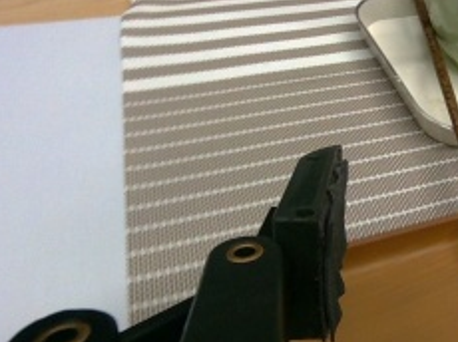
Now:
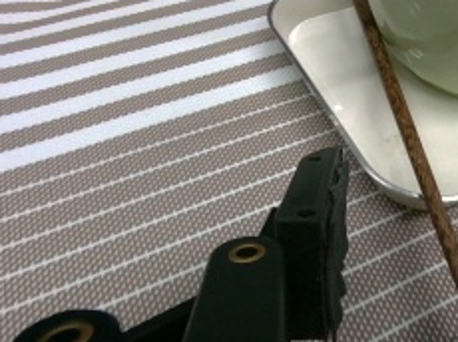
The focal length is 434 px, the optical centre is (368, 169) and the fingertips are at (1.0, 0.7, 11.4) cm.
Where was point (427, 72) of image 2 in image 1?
out of view
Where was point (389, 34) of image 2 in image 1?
[441, 31]
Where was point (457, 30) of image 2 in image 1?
out of view
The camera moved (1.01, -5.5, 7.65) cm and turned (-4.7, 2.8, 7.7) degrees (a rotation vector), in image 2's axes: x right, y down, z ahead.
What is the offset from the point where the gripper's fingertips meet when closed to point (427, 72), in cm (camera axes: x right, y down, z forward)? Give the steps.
In image 1: out of view, so can't triangulate
Estimated depth ≈ 18.5 cm
Right of the camera = (x - centre x) * depth / focal length = (427 - 368) * 18.5 / 434 = 2.5 cm
Down from the camera = (y - centre y) * depth / focal length = (72 - 169) * 18.5 / 434 = -4.1 cm
From the fingertips = (right, down, depth) - fingertips = (2.5, -4.1, 18.5) - (1.0, 0.7, 11.4) = (1.5, -4.8, 7.1) cm
Between the fingers? no
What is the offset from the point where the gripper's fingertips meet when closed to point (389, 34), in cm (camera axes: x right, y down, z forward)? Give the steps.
In image 1: (441, 31)
Lens distortion: small
Corrected for the turn = (441, 31) rotated by (4.7, -2.8, -7.7) degrees = (399, -16)
Disparity in y = -16 - 34 = -50 px
Pixels from centre = -16 - 169 = -185 px
Depth = (focal length * move down - pixels from centre * move ahead) / disparity = (434 * (-5.5) - (-185) * 7.65) / (-50) = (-2387 - (-1415.25)) / (-50) = -971.75 / (-50) = 19.4 cm
Right of the camera = (x - centre x) * depth / focal length = (389 - 368) * 19.4 / 434 = 0.9 cm
Down from the camera = (y - centre y) * depth / focal length = (34 - 169) * 19.4 / 434 = -6.0 cm
From the fingertips = (right, down, depth) - fingertips = (0.9, -6.0, 19.4) - (1.0, 0.7, 11.4) = (-0.1, -6.7, 8.0) cm
Between the fingers? no
